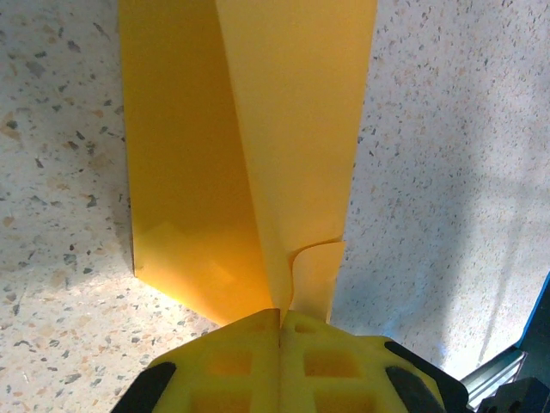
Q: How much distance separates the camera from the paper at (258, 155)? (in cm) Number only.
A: 12.0
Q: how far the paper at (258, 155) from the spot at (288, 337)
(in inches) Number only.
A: 2.6
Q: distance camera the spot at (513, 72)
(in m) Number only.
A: 0.220
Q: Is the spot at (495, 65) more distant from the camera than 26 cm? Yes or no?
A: No
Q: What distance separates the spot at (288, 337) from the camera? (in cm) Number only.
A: 7.3
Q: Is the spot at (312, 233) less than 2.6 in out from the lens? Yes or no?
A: No
